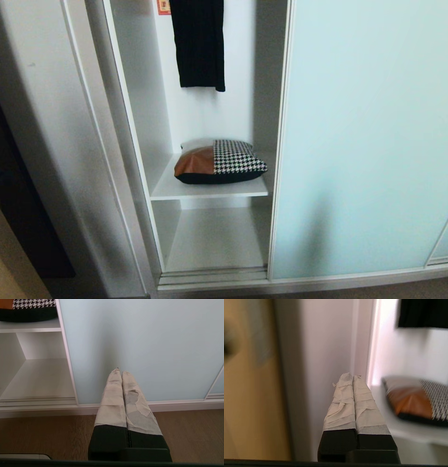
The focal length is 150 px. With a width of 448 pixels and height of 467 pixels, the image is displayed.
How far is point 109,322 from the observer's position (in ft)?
1.948

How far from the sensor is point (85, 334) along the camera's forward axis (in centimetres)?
61.9

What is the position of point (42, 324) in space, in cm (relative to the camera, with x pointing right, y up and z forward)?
(-32.3, 27.2, 69.2)

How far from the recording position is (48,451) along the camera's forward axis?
2.525ft

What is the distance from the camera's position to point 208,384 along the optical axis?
837 millimetres

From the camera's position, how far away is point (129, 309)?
567 mm

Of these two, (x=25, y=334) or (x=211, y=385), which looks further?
(x=25, y=334)

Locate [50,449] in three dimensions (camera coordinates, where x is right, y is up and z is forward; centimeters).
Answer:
(-32.0, -35.1, 77.6)

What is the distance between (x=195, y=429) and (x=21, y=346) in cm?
132.9

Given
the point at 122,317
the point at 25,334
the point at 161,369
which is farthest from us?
the point at 25,334

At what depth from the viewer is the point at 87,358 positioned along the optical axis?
692 mm

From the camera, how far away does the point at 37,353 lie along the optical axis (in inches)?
47.65

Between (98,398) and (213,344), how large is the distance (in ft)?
2.003

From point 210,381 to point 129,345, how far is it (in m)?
0.509

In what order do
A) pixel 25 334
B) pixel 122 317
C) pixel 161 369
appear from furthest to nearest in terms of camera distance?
pixel 25 334 > pixel 161 369 > pixel 122 317

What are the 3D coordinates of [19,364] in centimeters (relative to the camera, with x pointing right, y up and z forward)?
(-71.4, 14.6, 113.5)

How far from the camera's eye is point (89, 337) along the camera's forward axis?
0.629 m

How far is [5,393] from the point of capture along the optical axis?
94.5 cm

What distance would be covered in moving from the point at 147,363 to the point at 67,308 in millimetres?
419

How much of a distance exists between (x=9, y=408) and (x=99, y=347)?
662 millimetres

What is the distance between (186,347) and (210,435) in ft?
1.646

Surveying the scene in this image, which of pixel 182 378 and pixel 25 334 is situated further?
pixel 25 334
